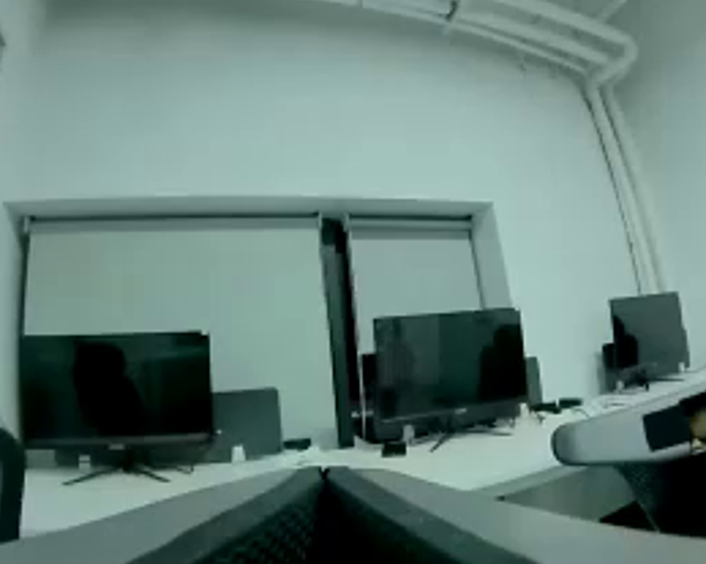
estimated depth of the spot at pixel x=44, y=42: 155.3 centimeters
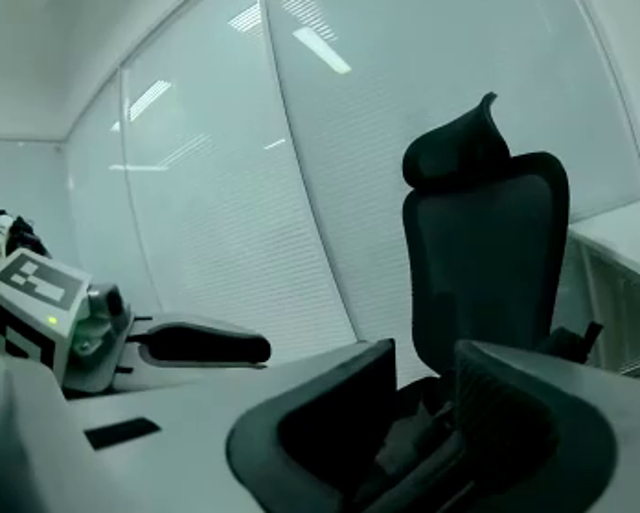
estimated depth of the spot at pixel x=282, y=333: 128.1 centimeters
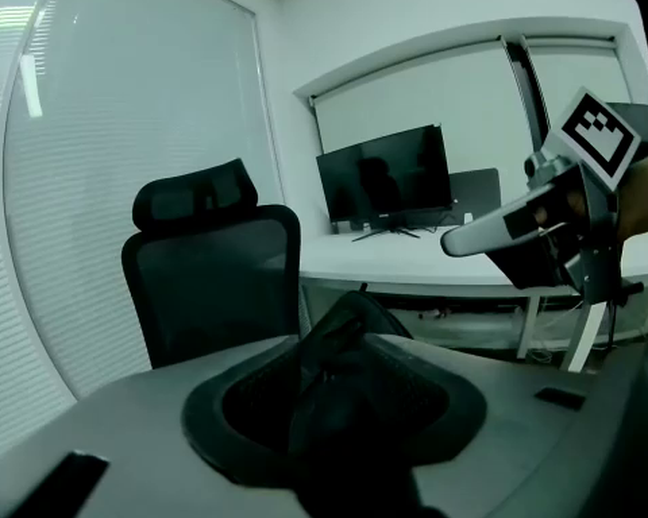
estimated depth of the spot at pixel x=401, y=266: 60.7 centimeters
